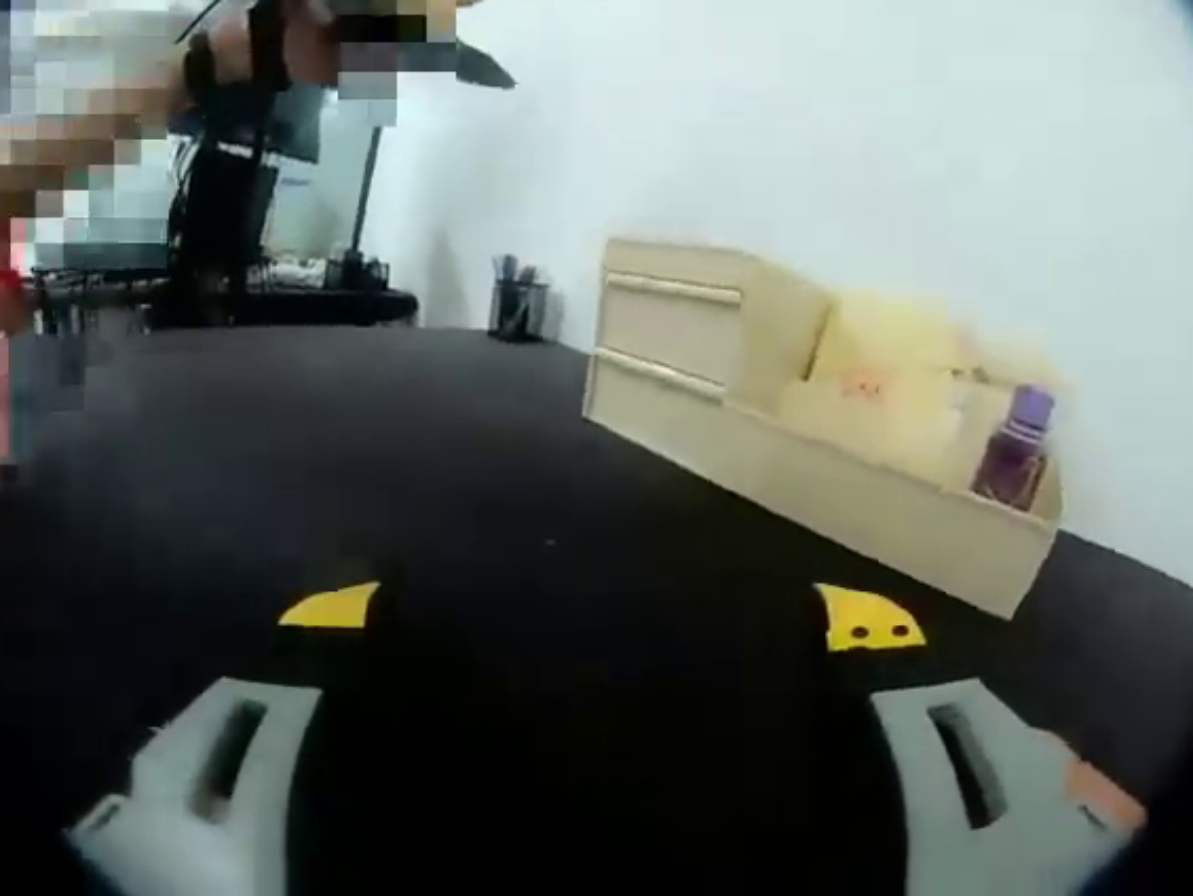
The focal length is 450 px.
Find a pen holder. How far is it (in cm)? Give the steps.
Pixel: (516, 303)
Edges: (490, 308), (543, 314)
Size in the image = √((543 - 490)² + (314 - 308)²) = 53 px
True size ≈ 8.9 cm
Distance = focal length × true size / size in the image = 450 × 8.9 / 53 = 75.6 cm
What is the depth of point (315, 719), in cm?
5.1
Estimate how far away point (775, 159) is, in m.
0.436
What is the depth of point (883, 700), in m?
0.054
